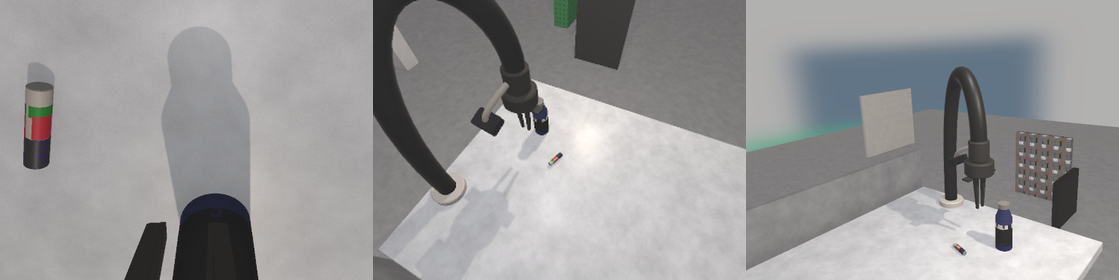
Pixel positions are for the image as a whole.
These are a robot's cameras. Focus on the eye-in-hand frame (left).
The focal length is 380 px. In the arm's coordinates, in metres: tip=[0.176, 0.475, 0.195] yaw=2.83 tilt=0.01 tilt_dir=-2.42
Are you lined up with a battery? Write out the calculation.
Battery: at (37, 125)
Spot straight below the gripper: (198, 115)
Gap right in the picture ≈ -0.089 m
Gap up in the picture ≈ 0.000 m
Picture right, in the arm's axes = (cos(yaw), sin(yaw)) = (cos(2.83), sin(2.83)) = (-0.952, 0.307)
Picture up, in the arm's axes = (-sin(yaw), cos(yaw)) = (-0.307, -0.952)
Move = gap right * picture right + gap up * picture up = -0.089 * (-0.952, 0.307) + 0.000 * (-0.307, -0.952) = (0.085, -0.027) m
New position = tip + move = (0.176, 0.475) + (0.085, -0.027) = (0.261, 0.448) m
Distance to move = sqrt(0.085^2 + (-0.027)^2) = 0.089 m
Lined up (within 0.02 m)? 0.089 >= 0.02, so no
